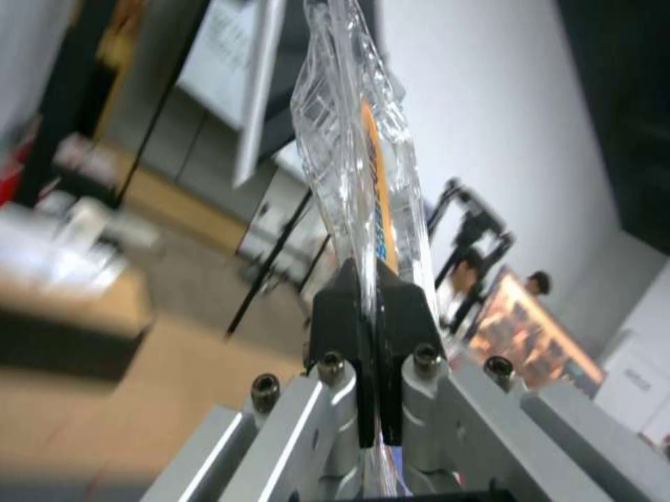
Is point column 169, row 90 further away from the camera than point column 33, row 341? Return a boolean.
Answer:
True
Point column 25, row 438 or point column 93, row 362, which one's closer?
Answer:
Going with point column 25, row 438.
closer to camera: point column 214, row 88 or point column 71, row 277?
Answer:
Point column 71, row 277 is nearer.
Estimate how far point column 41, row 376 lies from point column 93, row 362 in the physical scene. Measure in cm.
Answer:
Best guess: 5.0 cm.
